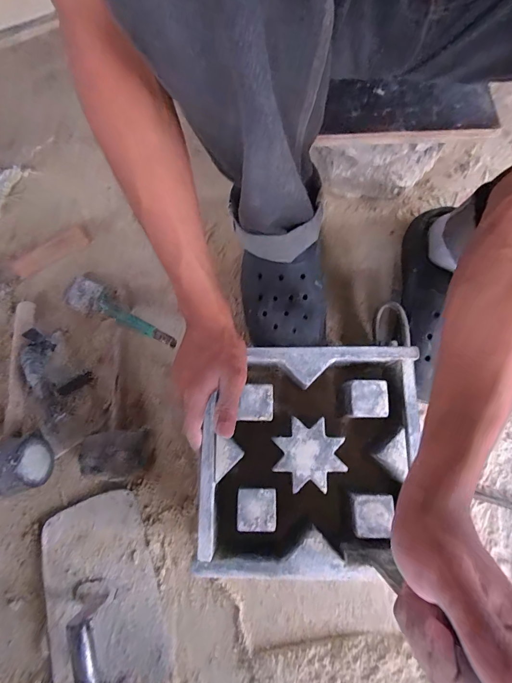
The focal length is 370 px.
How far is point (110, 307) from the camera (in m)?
0.546
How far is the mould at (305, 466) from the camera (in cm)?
41.3
